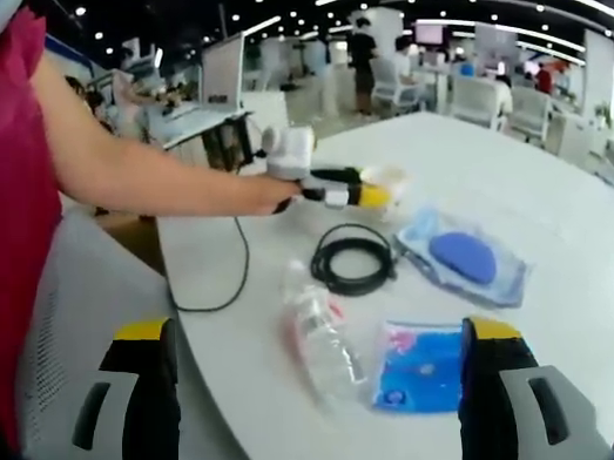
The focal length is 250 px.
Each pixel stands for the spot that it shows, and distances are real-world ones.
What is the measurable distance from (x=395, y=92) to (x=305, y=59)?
2.702 m

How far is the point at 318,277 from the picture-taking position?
32.9 centimetres

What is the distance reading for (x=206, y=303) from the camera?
317mm

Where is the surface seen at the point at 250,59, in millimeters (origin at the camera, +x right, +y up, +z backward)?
(-1172, 3410, -4067)

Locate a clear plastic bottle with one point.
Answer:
[316, 333]

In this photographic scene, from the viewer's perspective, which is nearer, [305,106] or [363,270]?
[363,270]

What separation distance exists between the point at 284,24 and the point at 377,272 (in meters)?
5.531

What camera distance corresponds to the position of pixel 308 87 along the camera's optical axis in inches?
168.35

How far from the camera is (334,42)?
317.2 centimetres

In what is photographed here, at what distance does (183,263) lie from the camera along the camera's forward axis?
1.259ft

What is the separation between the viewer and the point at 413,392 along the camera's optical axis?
0.185 meters

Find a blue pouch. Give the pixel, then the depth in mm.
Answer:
(463, 259), 301 mm

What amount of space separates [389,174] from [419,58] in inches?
139.15

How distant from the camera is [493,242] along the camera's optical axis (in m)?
0.311

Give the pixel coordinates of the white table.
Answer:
(568, 195)

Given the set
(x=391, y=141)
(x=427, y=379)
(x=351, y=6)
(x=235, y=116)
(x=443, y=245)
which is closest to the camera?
(x=427, y=379)

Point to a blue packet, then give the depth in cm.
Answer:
[422, 365], 19.6 cm

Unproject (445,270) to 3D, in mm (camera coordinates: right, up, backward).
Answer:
(189, -59, -303)

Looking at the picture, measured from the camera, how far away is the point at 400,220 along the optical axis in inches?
16.06

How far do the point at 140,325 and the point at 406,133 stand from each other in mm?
884

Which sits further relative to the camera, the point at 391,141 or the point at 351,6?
the point at 351,6

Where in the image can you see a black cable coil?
[351,258]
